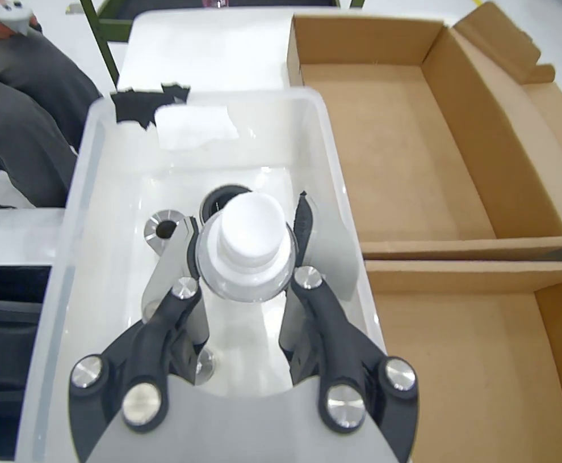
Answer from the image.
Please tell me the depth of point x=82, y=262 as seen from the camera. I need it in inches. Around 6.9 inches
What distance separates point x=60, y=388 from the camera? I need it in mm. Around 142 millimetres
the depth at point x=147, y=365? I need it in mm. Around 63 millimetres
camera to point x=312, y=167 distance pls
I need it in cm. Around 25.1 centimetres
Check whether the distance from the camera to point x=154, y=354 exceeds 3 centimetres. Yes
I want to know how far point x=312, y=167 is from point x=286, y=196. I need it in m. Around 0.061 metres
